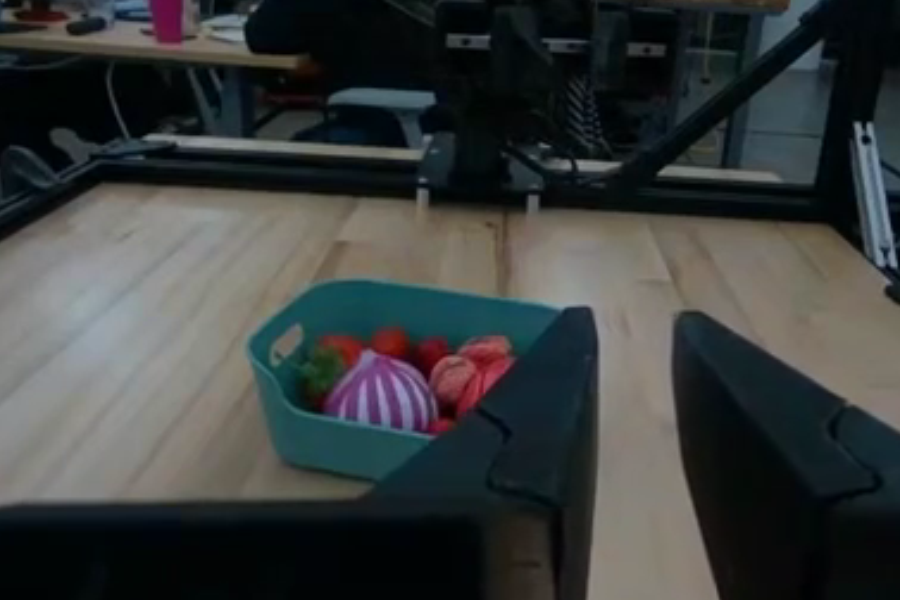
Relative to the camera, the table @ (253, 53) sits at a depth of 2.05 m.
The real-world width of the purple spiky ball @ (382, 396) is close to 0.05 m.
